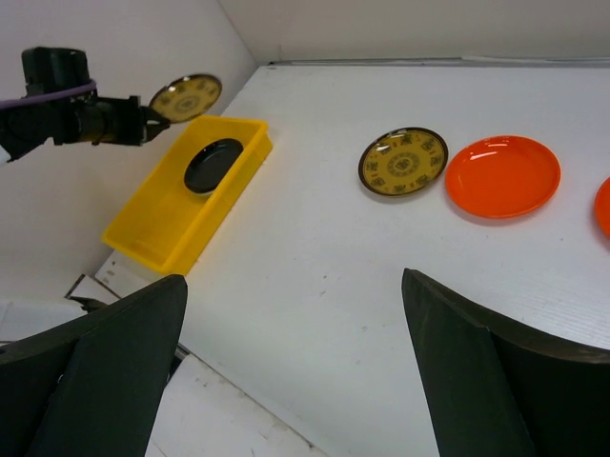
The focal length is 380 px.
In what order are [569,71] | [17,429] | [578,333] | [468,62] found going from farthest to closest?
[468,62], [569,71], [578,333], [17,429]

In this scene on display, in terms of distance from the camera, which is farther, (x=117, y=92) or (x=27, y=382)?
(x=117, y=92)

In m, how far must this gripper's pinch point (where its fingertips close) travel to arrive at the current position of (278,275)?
0.48

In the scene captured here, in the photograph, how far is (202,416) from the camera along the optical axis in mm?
544

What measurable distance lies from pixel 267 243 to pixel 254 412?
0.28m

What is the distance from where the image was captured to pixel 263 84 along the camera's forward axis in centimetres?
97.9

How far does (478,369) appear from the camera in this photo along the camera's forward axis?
0.08 meters

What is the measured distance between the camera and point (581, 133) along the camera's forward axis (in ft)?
1.78

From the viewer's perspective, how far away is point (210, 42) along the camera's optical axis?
96.3cm

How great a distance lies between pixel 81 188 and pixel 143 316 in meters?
0.82

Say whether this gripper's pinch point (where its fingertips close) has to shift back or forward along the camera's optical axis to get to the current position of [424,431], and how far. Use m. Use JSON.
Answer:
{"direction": "forward", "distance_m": 0.276}

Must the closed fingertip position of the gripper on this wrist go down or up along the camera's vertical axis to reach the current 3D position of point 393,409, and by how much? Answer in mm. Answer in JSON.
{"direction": "down", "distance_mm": 196}

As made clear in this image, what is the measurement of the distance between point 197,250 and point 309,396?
355mm

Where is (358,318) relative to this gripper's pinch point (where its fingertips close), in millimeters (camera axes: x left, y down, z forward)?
(-78, 104, 382)

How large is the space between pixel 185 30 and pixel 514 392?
1.04 meters

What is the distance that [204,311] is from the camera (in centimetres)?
64.9

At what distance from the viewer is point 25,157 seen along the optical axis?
709mm

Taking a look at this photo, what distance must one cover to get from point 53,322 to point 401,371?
46.4 centimetres

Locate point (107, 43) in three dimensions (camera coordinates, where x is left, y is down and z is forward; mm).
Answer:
(416, -392, 776)

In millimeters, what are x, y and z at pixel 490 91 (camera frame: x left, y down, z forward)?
(-322, -244, 654)

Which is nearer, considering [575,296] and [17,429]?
[17,429]

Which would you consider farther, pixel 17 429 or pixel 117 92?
pixel 117 92

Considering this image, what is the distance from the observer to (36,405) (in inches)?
2.65

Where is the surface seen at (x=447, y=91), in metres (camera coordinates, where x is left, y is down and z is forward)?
(-0.261, -0.259, 0.696)

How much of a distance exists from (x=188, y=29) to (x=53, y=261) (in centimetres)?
62.0

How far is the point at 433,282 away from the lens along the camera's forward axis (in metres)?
0.12

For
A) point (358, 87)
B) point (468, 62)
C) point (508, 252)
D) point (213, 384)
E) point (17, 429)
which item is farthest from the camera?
point (358, 87)
